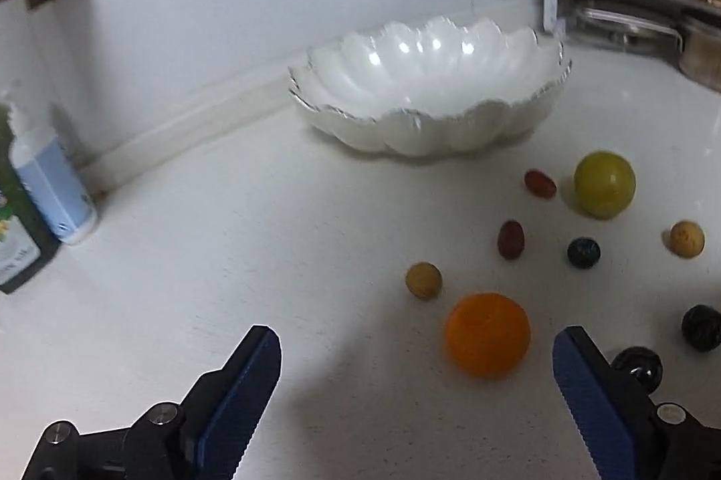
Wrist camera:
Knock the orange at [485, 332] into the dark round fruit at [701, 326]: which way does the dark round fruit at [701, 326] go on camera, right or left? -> right
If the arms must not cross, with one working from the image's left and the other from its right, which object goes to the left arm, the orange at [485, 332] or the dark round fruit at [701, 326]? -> the orange
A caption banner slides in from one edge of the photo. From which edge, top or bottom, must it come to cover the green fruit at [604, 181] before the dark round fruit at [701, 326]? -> top
